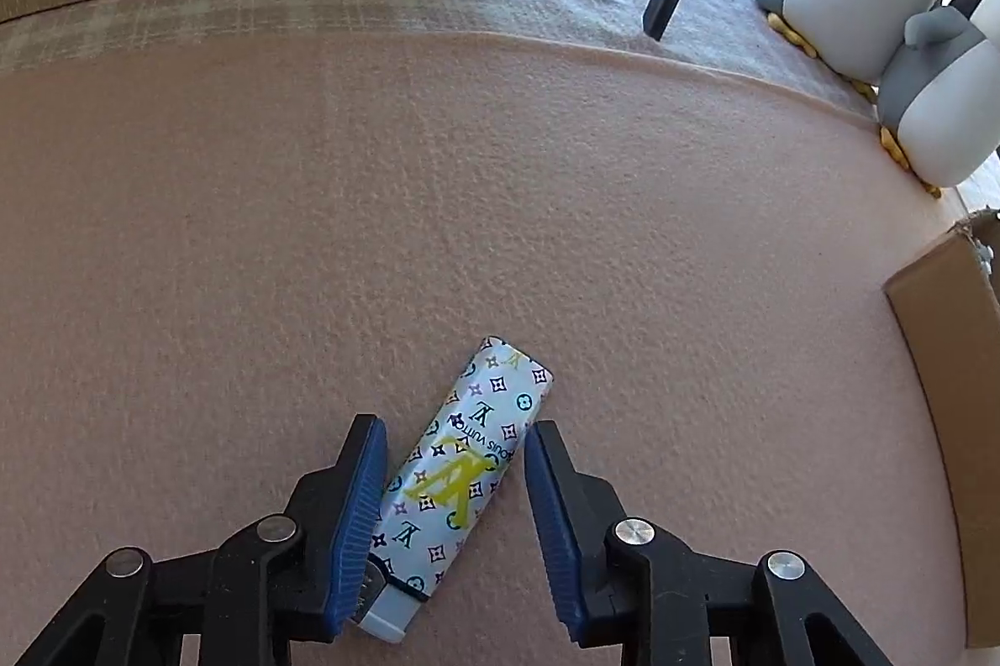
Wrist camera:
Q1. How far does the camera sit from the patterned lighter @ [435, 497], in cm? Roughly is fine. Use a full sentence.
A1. The distance from the camera to the patterned lighter @ [435, 497] comes out to 11 centimetres.

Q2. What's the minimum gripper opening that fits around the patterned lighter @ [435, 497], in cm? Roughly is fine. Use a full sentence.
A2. For the patterned lighter @ [435, 497], the width is 2 centimetres.

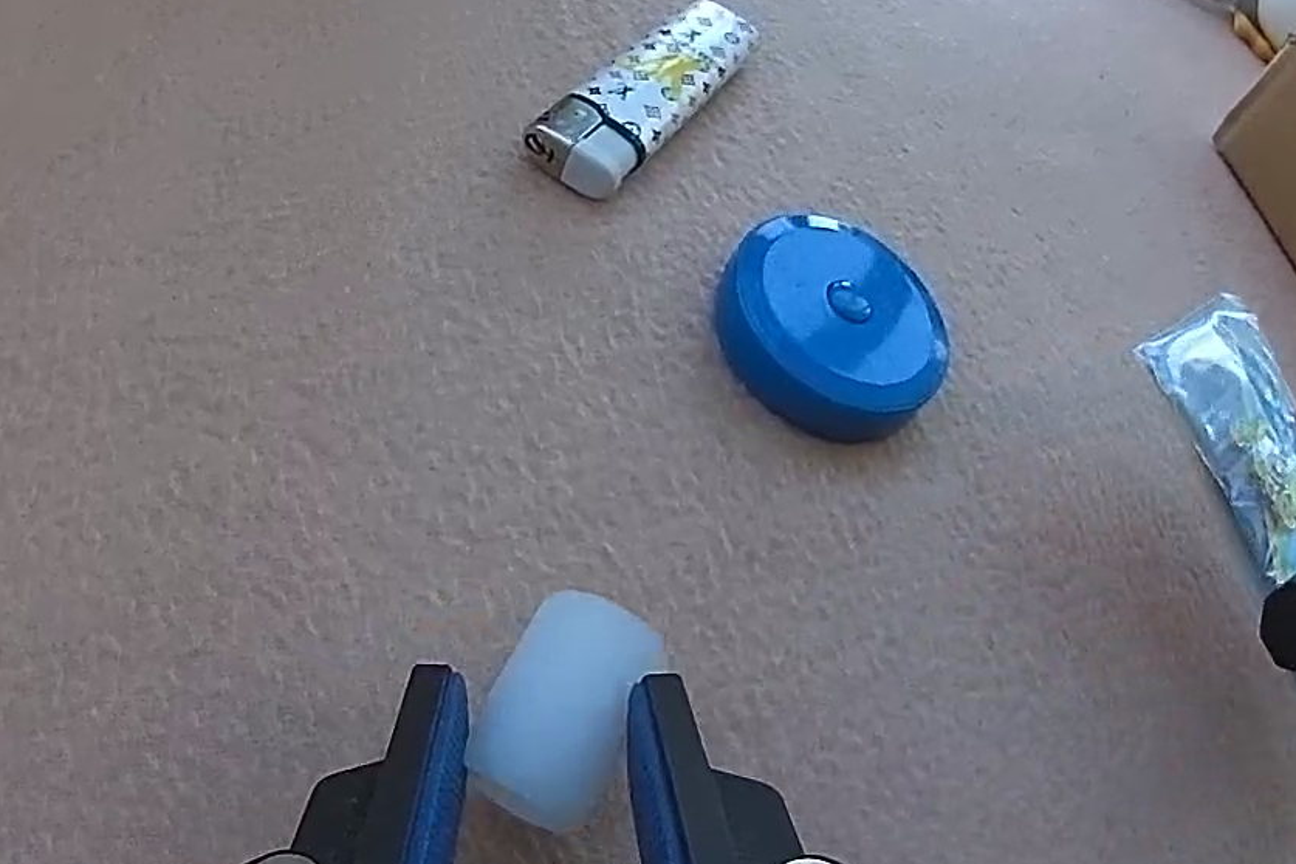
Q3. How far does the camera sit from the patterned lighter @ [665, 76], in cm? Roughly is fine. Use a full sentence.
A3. The distance from the camera to the patterned lighter @ [665, 76] comes out to 21 centimetres.

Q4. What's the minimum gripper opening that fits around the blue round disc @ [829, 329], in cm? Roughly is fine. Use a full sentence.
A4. For the blue round disc @ [829, 329], the width is 5 centimetres.

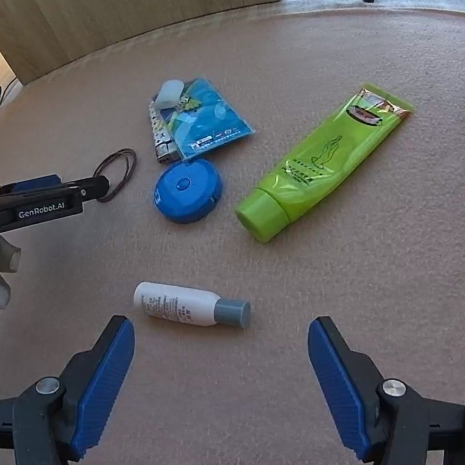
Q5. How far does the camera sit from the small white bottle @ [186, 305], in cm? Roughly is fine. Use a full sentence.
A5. The distance from the camera to the small white bottle @ [186, 305] comes out to 18 centimetres.

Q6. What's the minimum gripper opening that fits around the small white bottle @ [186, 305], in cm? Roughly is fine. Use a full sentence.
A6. For the small white bottle @ [186, 305], the width is 2 centimetres.

